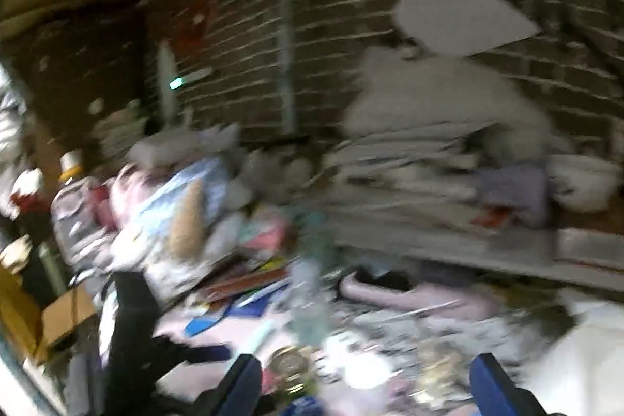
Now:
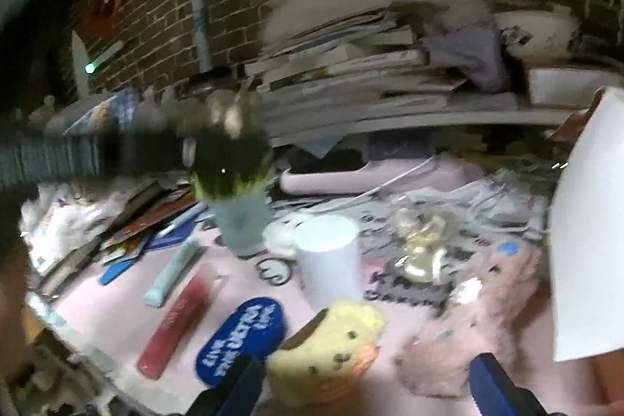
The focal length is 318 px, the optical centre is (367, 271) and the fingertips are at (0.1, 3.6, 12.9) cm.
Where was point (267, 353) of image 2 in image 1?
out of view
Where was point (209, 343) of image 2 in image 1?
out of view
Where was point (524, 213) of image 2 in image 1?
[523, 355]
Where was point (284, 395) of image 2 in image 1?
out of view
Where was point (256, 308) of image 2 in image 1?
[309, 403]
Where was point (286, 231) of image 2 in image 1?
[341, 348]
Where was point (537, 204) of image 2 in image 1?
[538, 347]
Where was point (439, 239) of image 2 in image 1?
[448, 374]
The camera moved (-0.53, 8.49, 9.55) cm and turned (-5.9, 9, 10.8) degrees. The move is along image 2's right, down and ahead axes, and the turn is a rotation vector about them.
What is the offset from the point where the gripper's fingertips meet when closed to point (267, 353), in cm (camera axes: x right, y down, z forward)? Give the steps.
Match in image 1: out of view, so can't triangulate
Depth ≈ 15.4 cm
Right of the camera ≈ -5.2 cm
Down from the camera ≈ 4.2 cm
From the fingertips = (right, down, depth) - fingertips = (-5.2, 4.2, 15.4) - (0.1, 3.6, 12.9) = (-5.3, 0.6, 2.5) cm
Would closing now pinch that exact spot? no
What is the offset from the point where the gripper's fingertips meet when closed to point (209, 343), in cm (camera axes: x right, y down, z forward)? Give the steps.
Match in image 1: out of view, so can't triangulate
Depth ≈ 15.3 cm
Right of the camera ≈ -8.5 cm
Down from the camera ≈ 3.9 cm
From the fingertips = (right, down, depth) - fingertips = (-8.5, 3.9, 15.3) - (0.1, 3.6, 12.9) = (-8.6, 0.3, 2.4) cm
Would closing now pinch that exact spot? no
